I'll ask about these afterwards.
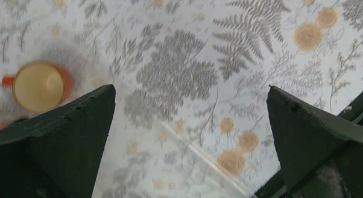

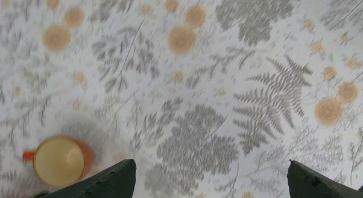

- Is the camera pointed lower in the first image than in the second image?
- yes
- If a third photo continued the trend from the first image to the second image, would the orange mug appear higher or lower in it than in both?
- lower
